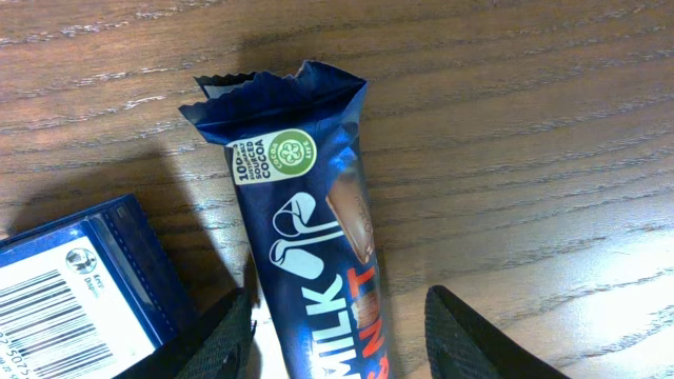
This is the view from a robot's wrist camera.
Prompt: Which is closest to the pincers, the dark blue chocolate bar at pixel (305,232) or the barcode at pixel (73,300)?
[1] the dark blue chocolate bar
[2] the barcode
Response: 1

